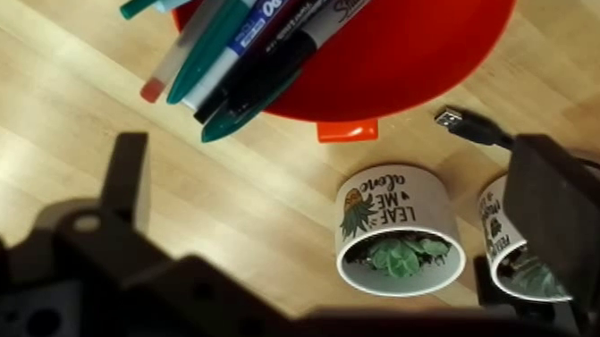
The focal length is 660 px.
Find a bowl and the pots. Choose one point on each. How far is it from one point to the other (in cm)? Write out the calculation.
Bowl: at (450, 12), depth: about 31.0 cm
Pots: at (396, 191), depth: about 42.2 cm
Difference in the image plane: about 10.3 cm
Depth difference = 42.2 - 31.0 = 11.2 cm
Distance = sqrt(difference in the image plane^2 + depth difference^2) = sqrt(10.3^2 + 11.2^2) = 15.2 cm
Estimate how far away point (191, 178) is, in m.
0.470
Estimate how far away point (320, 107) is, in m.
0.317
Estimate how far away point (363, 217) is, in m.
0.419
